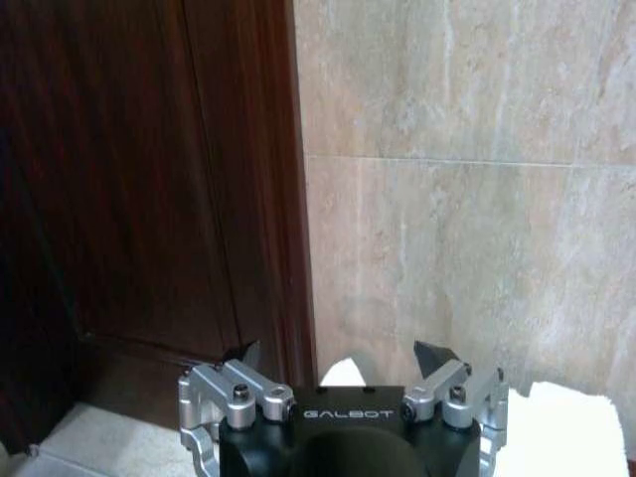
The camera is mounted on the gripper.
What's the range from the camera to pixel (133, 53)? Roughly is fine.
17 inches
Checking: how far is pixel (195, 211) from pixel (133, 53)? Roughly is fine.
7 inches
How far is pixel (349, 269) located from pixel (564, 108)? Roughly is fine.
8 inches
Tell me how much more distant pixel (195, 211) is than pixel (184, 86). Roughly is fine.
3 inches
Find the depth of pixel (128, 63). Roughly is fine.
17 inches
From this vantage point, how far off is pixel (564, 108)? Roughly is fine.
9 inches
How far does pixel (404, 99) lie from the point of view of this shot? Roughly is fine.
11 inches
